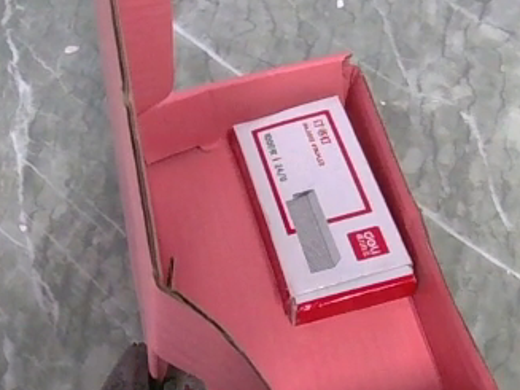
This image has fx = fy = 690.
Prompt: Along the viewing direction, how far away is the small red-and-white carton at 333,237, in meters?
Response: 0.210 meters.

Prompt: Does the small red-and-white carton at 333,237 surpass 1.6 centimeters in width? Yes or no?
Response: Yes.

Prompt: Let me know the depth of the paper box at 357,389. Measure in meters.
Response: 0.206 meters.

